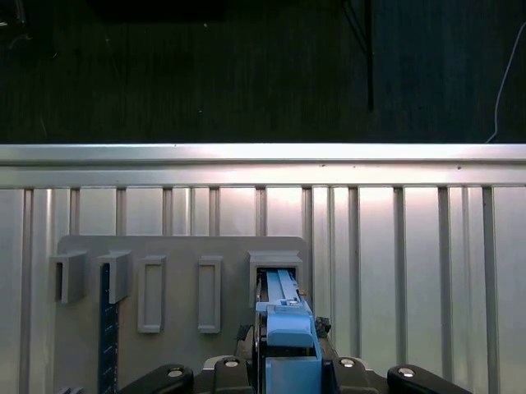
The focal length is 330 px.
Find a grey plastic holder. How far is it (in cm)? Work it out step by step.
Location: (209, 316)
Endpoints: (208, 333), (210, 256)
Size in the image = sqrt((210 - 208)**2 + (333 - 256)**2) = 77 px
Physical size ~ 6.0 cm
Depth = focal length * physical size / size in the image = 330 * 6.0 / 77 = 25.7 cm
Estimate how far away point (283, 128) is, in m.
1.11
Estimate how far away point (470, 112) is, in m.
1.14
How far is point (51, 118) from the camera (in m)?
1.10
